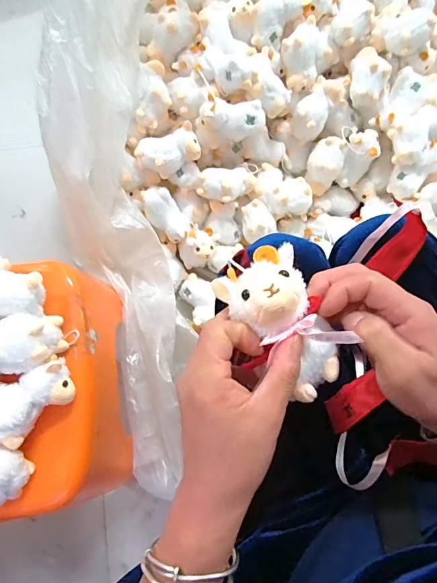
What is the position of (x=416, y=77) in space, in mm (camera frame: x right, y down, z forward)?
(385, -416, 764)

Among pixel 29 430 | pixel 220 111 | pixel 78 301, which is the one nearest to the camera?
pixel 29 430

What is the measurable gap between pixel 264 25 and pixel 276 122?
0.579ft

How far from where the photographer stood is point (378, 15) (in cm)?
79.2

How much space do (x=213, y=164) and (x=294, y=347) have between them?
0.67 meters

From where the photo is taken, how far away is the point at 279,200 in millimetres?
777

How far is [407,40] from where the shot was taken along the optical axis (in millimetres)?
736

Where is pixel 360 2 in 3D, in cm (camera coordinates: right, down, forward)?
(27.8, -56.6, 77.1)

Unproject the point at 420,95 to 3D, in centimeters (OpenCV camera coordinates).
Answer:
(39.8, -38.6, 77.5)

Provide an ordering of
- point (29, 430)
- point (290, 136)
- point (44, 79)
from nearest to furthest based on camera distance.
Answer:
point (29, 430) → point (44, 79) → point (290, 136)

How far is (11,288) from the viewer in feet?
1.48

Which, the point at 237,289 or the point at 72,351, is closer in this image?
the point at 237,289

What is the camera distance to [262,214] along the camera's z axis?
80.4 cm

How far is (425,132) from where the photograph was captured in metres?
0.75

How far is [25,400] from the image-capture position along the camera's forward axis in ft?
1.46

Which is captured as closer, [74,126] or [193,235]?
[74,126]

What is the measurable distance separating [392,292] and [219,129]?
58.0cm

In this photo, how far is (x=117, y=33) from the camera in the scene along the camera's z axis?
2.241 ft

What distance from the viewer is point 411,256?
39.3cm

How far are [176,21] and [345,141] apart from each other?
401 millimetres

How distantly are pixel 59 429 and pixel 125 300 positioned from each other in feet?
0.90

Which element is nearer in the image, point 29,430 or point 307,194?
point 29,430

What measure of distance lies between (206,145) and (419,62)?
45.8 cm
